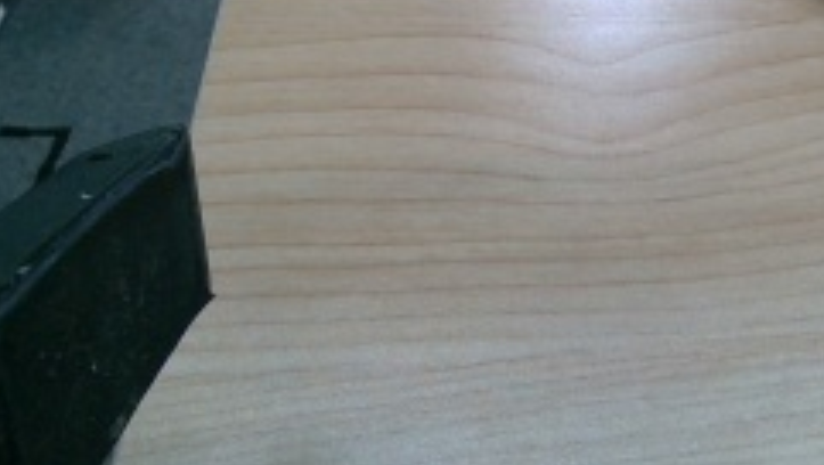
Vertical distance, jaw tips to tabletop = 3.5 cm
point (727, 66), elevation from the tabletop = 0.0 cm
